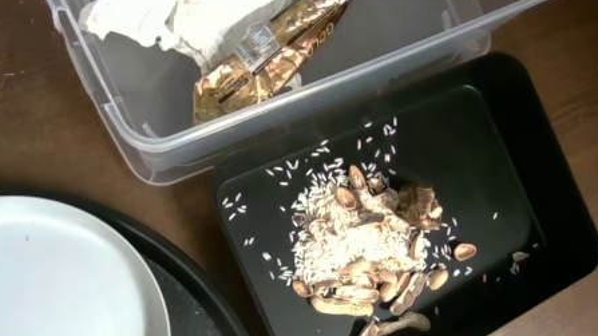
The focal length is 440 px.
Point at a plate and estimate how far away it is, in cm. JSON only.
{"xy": [7, 283], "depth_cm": 27.3}
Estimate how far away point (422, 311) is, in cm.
33.6
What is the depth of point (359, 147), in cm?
34.0
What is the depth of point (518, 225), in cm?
36.5
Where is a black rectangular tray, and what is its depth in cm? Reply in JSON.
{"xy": [474, 145], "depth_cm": 36.4}
